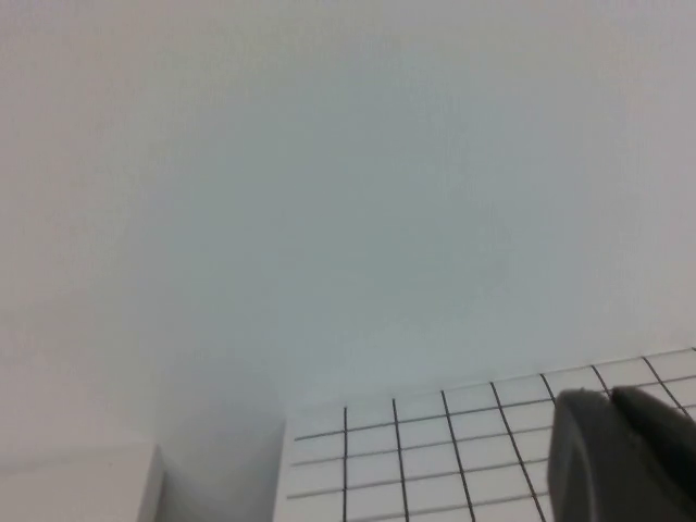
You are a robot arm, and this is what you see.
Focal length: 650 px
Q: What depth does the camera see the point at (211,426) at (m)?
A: 0.680 metres
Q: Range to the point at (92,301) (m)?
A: 0.617 metres
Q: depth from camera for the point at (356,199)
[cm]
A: 57.7 centimetres
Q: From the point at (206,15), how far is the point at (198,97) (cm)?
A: 6.3 centimetres
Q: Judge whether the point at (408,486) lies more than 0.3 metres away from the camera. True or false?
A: true
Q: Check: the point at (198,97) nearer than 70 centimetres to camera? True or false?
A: true
